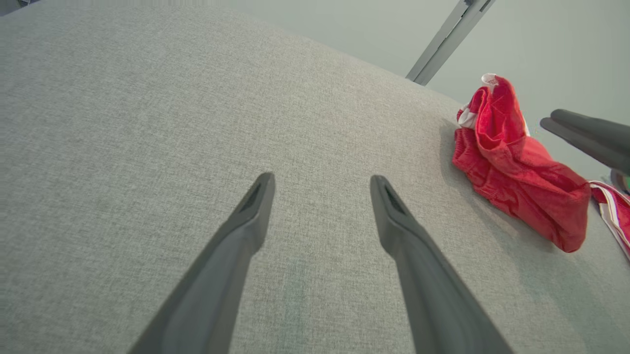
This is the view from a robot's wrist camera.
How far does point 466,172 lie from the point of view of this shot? Approximately 10.2 inches.
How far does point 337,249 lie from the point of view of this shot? Approximately 6.7 inches.
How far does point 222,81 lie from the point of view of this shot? Approximately 8.9 inches.
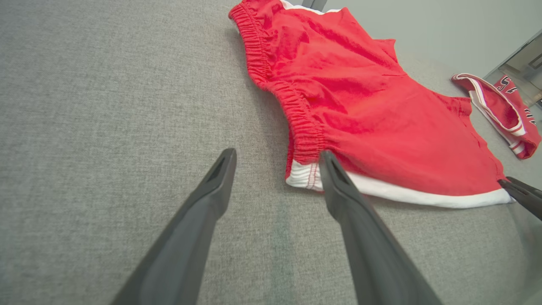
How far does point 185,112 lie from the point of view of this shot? Approximately 5.6 inches.
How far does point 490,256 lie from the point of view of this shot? Approximately 7.0 inches.
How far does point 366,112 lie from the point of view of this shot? Approximately 7.4 inches.
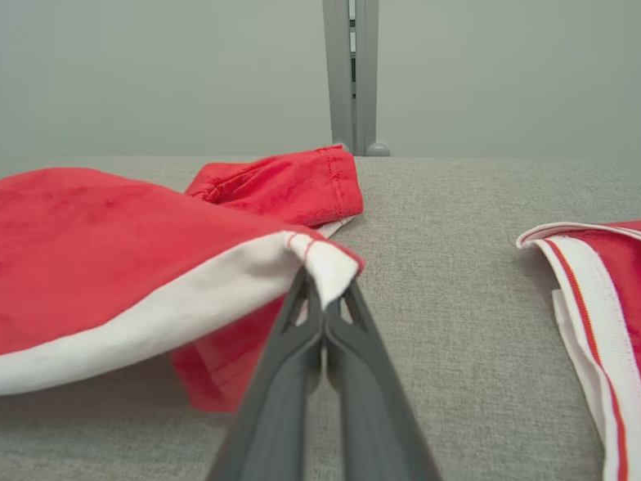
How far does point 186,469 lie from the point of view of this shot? Approximately 5.8 inches.
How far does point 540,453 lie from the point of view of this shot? Approximately 5.7 inches.
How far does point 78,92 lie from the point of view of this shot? Approximately 26.3 inches.
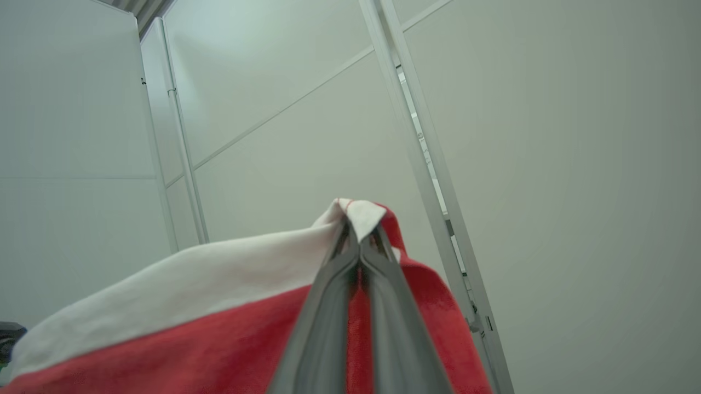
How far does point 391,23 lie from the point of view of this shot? Approximately 24.6 inches.
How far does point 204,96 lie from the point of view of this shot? Approximately 39.0 inches.
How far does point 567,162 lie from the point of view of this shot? Approximately 19.6 inches.
